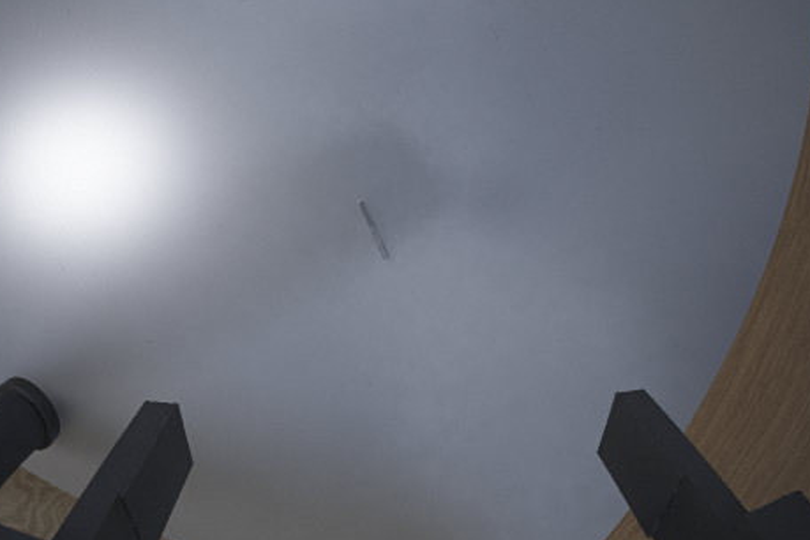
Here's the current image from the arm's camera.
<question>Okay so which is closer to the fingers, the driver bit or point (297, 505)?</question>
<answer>the driver bit</answer>
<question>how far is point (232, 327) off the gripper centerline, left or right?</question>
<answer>left 11.8 cm</answer>
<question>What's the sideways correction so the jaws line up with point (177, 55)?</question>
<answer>left 15.6 cm</answer>
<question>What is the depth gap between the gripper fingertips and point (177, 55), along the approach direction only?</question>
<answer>26.3 cm</answer>
